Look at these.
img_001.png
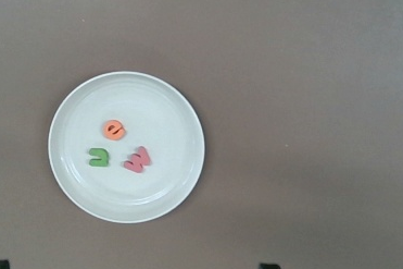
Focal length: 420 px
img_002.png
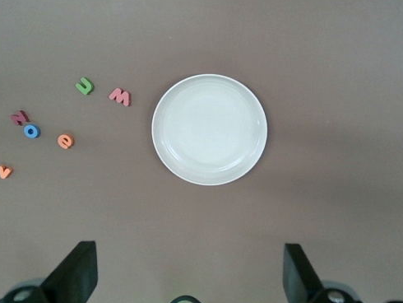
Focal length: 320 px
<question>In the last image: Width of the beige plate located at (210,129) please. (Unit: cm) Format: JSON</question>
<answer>{"answer_cm": 20.0}</answer>
